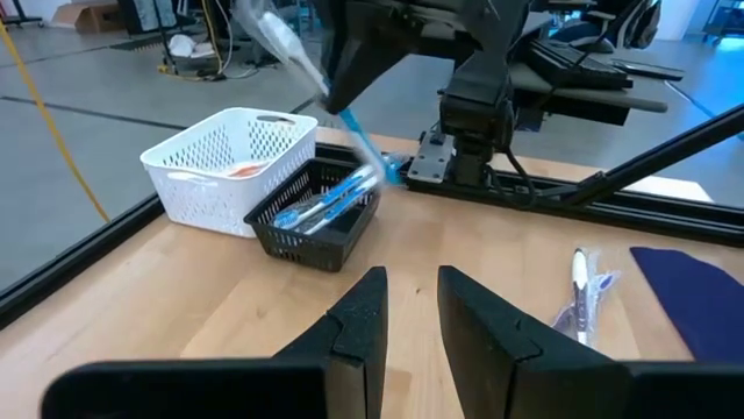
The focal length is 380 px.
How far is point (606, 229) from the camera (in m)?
0.470
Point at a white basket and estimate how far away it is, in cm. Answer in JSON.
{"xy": [244, 134], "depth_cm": 56.3}
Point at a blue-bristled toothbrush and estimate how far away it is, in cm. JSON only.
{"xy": [347, 203], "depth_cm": 42.8}
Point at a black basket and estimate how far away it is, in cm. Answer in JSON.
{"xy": [319, 250], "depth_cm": 37.6}
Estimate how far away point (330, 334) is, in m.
0.067
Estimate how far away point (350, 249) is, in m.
0.401
